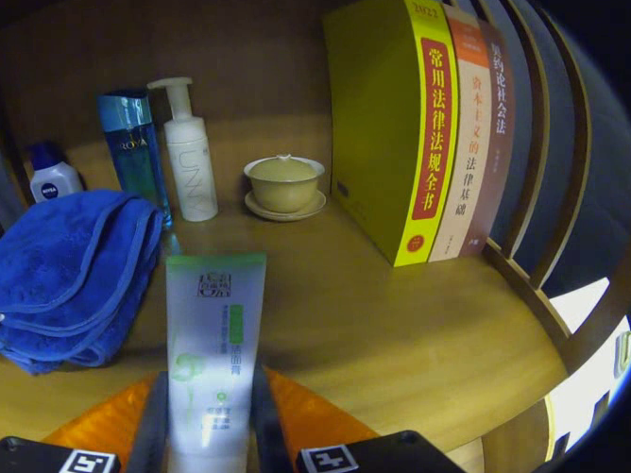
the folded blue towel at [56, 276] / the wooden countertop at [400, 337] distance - 249 mm.
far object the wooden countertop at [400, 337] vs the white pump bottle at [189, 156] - The white pump bottle.
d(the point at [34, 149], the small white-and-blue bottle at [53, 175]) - 47 mm.
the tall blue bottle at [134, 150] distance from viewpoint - 251 mm.
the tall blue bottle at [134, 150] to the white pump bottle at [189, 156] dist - 58 mm.
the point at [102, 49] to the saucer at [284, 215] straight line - 304 mm.
